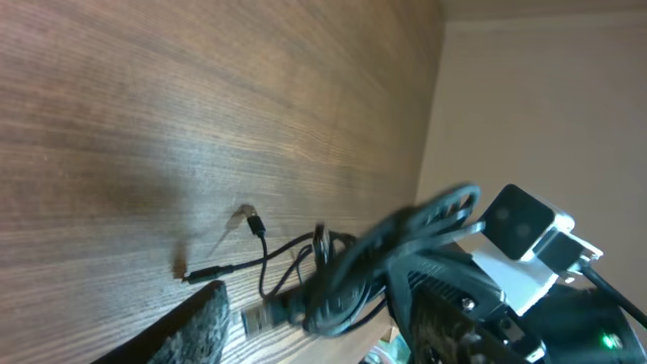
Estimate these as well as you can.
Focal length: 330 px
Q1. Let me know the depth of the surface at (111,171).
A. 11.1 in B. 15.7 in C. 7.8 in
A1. C. 7.8 in

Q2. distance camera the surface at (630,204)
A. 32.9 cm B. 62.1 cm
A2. B. 62.1 cm

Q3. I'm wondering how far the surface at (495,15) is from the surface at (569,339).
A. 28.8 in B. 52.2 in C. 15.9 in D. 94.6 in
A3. A. 28.8 in

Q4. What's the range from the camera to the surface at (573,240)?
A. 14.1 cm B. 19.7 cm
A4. B. 19.7 cm

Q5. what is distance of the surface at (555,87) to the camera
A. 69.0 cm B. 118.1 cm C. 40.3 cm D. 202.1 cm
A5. A. 69.0 cm

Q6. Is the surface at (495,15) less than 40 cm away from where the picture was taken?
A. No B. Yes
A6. A. No

